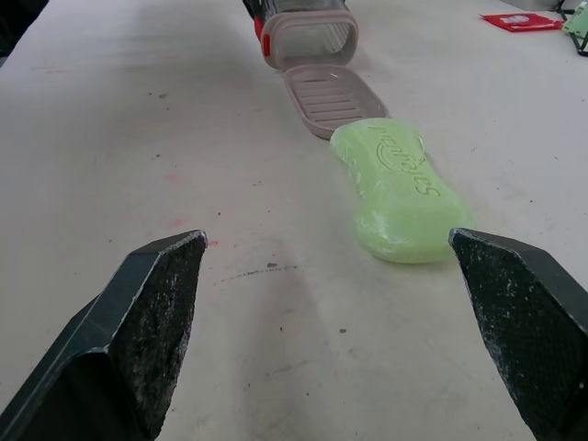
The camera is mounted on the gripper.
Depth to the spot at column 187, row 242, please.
The depth is 8.9 cm.
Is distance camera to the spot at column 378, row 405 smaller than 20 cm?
Yep
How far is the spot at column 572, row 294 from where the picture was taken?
6.3 cm or so.
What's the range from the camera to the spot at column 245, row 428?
I'd estimate 10.5 cm.
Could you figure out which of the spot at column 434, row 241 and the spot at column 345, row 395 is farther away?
That's the spot at column 434, row 241.
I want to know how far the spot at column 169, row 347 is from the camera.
Maybe 7.5 cm.
